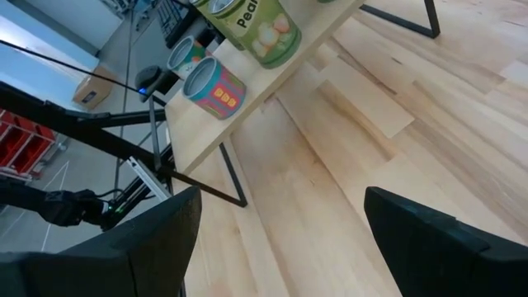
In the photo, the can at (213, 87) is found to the left of the gripper.
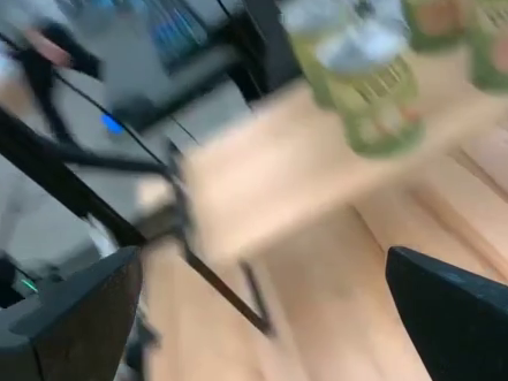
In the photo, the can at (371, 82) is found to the right of the gripper.
